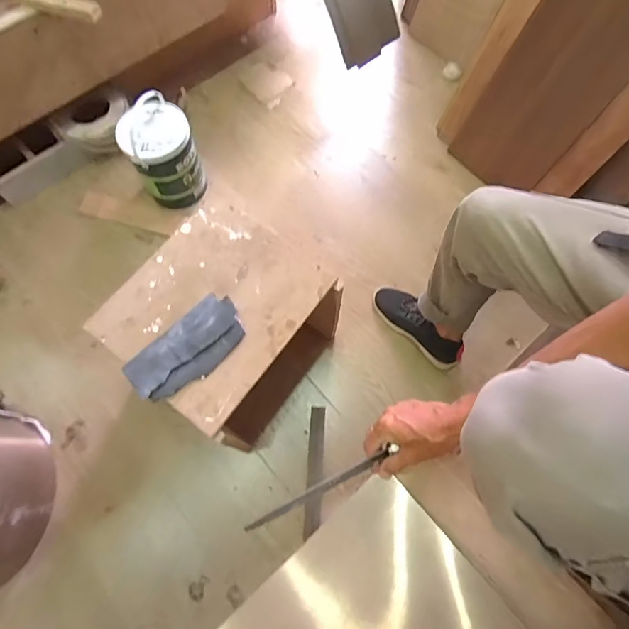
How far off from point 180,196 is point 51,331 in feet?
1.642

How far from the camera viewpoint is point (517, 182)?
1226 millimetres

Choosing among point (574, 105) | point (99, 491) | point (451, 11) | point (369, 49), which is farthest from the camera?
point (451, 11)

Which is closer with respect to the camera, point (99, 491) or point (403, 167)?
point (99, 491)

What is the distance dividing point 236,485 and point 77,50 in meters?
1.129

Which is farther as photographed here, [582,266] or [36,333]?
[36,333]

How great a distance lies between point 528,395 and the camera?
0.736 ft

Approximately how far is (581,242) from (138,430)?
37.72 inches

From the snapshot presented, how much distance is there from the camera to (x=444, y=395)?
1.053m

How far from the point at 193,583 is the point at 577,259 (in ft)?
3.203

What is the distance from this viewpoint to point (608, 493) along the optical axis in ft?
0.646

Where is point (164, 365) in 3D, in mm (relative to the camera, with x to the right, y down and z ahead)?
(-253, 87, 681)

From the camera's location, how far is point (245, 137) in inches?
50.85

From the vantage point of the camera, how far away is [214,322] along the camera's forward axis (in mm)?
702

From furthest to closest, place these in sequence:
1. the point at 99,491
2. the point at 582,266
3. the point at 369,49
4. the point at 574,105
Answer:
the point at 369,49 > the point at 574,105 > the point at 99,491 > the point at 582,266

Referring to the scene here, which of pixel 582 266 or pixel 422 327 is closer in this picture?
pixel 582 266

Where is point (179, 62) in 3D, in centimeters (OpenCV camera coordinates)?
(-42.6, -80.0, 128.1)

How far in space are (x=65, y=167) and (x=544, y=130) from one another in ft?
4.423

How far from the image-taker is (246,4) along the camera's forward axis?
128.6cm

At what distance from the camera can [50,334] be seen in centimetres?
106.2

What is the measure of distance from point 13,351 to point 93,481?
408mm

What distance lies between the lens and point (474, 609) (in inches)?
15.31

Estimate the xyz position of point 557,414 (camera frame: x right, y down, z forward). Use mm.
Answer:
(126, 52, 210)
